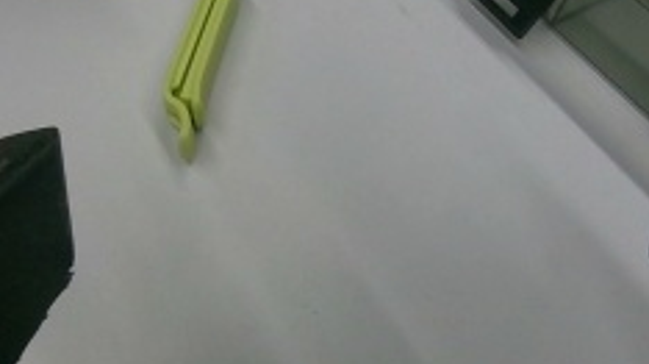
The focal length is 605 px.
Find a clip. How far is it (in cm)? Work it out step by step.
Pixel: (200, 51)
Edge pixels: (174, 54), (217, 65)
Span in pixels = sqrt((217 - 174)**2 + (65 - 54)**2) = 44 px
Physical span ~ 1.3 cm
Distance = focal length * physical span / span in pixels = 605 * 1.3 / 44 = 17.9 cm
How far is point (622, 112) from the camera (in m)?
0.182
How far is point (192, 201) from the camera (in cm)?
15.9
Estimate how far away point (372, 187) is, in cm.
16.3
